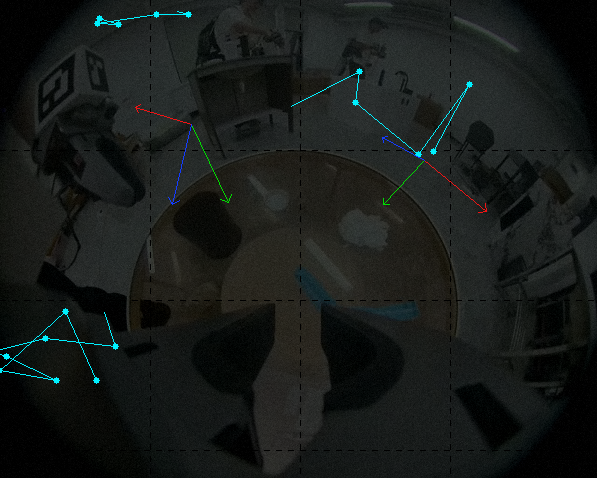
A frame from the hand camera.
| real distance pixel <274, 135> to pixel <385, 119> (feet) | 4.4 |
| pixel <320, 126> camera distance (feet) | 4.4 |
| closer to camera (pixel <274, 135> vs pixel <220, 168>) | pixel <220, 168> |
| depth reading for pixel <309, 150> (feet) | 1.0 |
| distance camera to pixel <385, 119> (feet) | 4.0 |
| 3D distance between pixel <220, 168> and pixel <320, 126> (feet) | 5.2 |
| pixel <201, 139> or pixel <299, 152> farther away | pixel <201, 139> |
